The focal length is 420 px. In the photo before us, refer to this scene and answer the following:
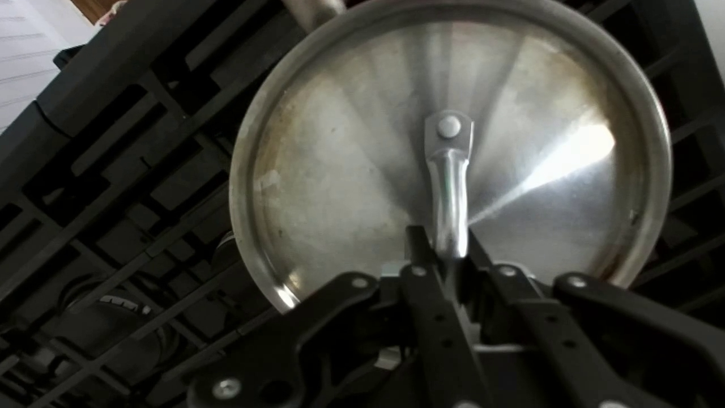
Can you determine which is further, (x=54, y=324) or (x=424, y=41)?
(x=54, y=324)

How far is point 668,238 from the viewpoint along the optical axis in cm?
34.4

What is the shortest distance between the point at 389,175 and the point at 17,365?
50.1 cm

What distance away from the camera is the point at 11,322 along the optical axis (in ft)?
1.395

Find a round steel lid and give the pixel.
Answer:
[339,170]

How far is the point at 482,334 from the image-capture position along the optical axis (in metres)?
0.132

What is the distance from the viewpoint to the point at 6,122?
0.792 m

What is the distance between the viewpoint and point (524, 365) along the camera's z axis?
3.58 inches

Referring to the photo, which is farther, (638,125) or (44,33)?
(44,33)

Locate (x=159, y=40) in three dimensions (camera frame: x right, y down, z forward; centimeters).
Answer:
(-13.0, -10.5, 26.3)

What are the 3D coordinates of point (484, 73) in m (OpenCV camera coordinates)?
(0.048, -0.054, 0.169)

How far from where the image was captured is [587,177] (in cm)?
17.9

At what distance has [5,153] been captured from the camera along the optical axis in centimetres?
29.4

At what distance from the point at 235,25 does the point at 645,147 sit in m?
0.251

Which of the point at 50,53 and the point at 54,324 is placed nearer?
the point at 54,324

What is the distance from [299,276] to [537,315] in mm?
126

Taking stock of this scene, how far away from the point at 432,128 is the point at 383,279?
2.80 inches

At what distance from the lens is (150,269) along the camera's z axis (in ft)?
1.245
